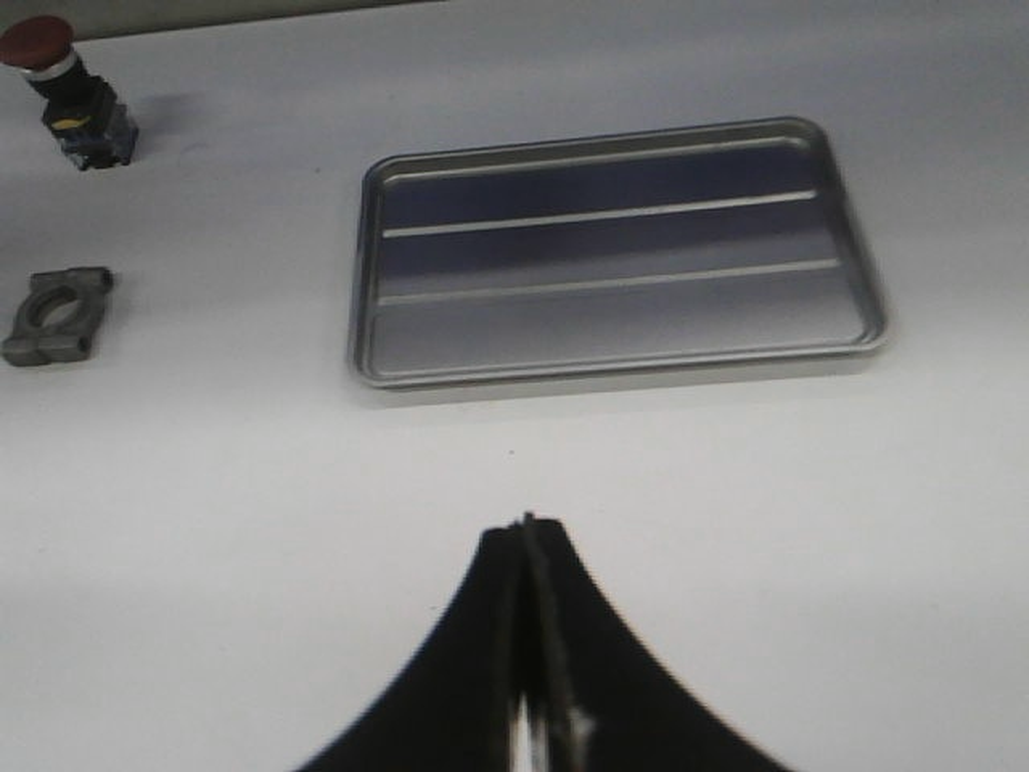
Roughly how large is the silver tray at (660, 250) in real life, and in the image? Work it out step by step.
True span: about 23.4 cm
Edge pixels: (357, 274), (855, 232)
Apparent span = sqrt((855 - 357)^2 + (274 - 232)^2) = 500 px
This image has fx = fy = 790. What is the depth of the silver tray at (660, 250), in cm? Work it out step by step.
Distance from the camera = focal length * true span / apparent span = 790 * 23.4 / 500 = 37.0 cm
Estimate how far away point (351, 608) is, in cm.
30.2
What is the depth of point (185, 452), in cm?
34.8
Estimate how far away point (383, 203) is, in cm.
41.5
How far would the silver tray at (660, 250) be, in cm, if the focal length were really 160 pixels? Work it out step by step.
Distance from the camera = focal length * true span / apparent span = 160 * 23.4 / 500 = 7.5 cm
